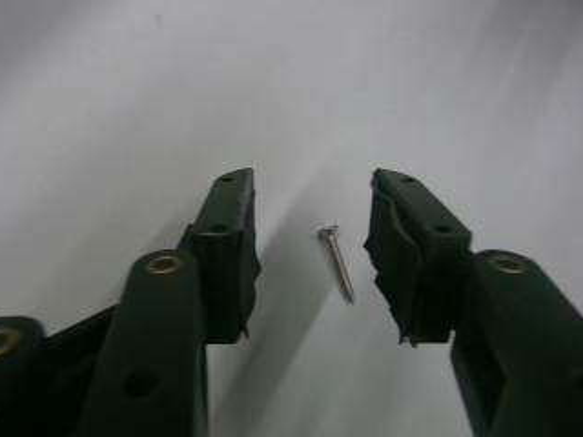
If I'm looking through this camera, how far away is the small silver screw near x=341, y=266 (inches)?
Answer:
5.1 inches.
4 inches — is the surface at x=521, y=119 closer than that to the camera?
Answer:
No.
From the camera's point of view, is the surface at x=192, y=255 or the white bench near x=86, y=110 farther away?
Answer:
The white bench near x=86, y=110.
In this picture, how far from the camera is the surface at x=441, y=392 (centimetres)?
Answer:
12.3 centimetres.
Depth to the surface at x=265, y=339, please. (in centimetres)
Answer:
11.8 centimetres.
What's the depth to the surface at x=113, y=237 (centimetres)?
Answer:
11.9 centimetres.
